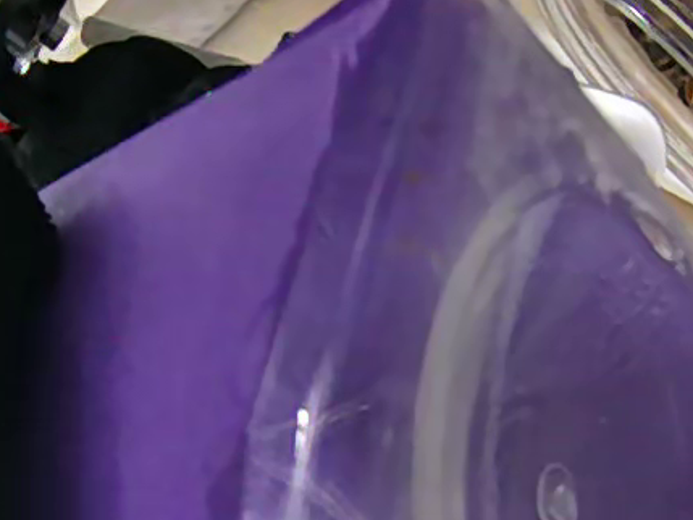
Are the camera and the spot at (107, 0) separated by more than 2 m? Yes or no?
No

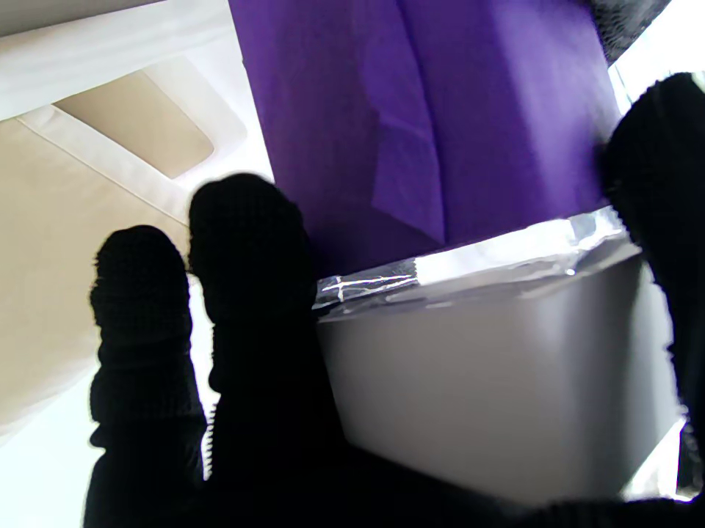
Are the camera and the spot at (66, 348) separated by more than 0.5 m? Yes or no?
No

